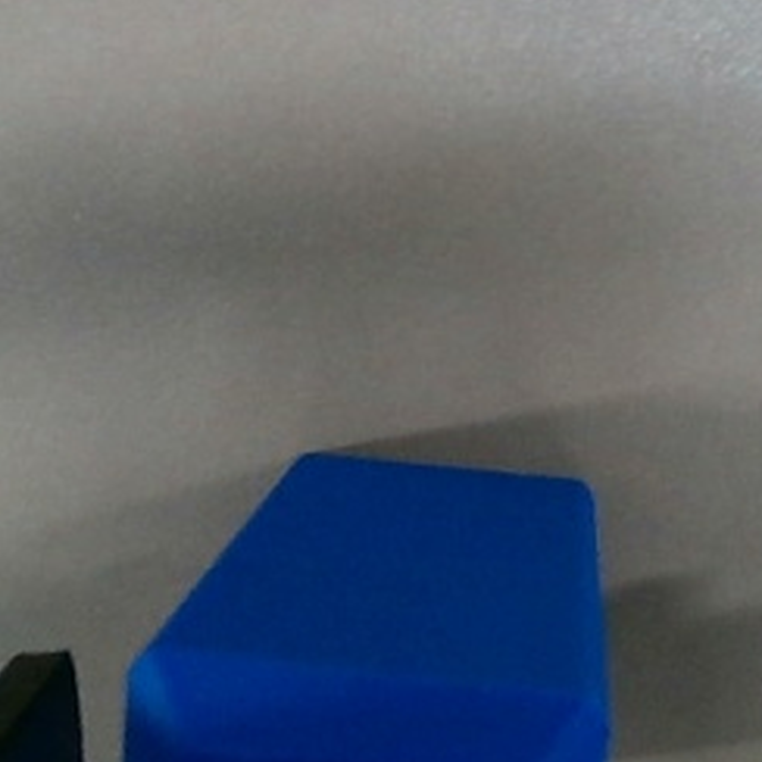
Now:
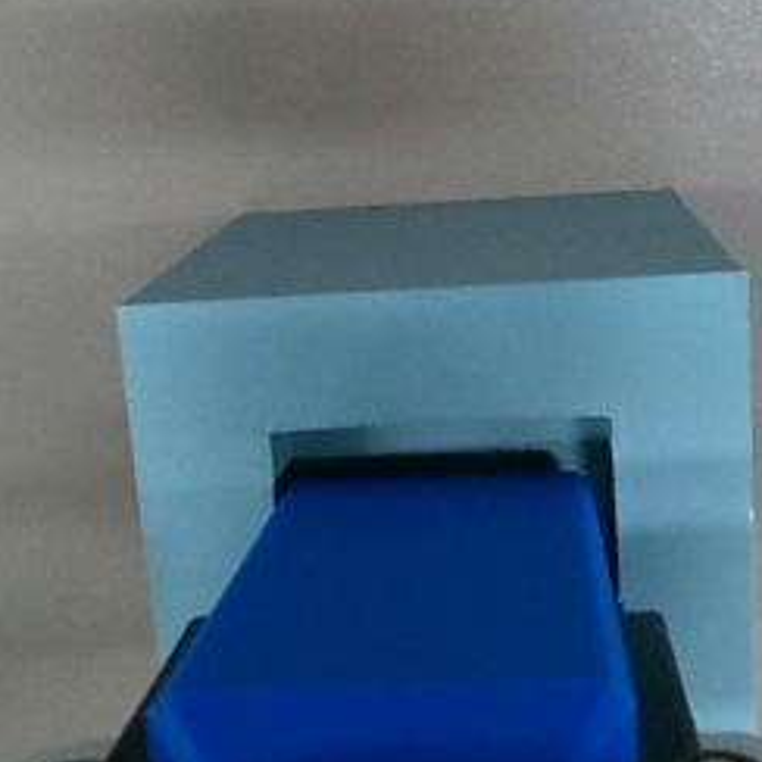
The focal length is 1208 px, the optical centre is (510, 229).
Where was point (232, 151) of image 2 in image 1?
out of view
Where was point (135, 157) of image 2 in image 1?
out of view
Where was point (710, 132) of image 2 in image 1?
out of view
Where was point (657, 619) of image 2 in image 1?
on the gripper
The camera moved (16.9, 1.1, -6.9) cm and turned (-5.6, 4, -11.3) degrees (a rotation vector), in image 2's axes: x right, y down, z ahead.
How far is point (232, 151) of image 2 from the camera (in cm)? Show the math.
Match in image 1: out of view, so can't triangulate
Estimated depth ≈ 24.5 cm
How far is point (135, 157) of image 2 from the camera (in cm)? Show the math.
Match in image 1: out of view, so can't triangulate
Estimated depth ≈ 24.5 cm
